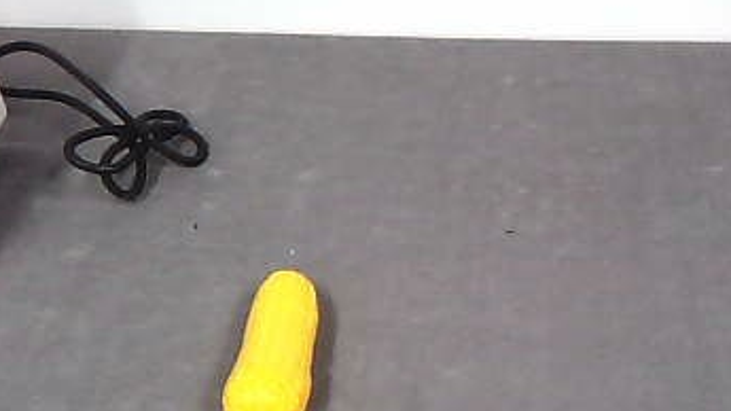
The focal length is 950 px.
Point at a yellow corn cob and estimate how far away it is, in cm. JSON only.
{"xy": [274, 356], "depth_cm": 53.5}
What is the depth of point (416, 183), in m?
0.718
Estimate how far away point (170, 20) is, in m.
0.867
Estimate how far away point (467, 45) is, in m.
0.874
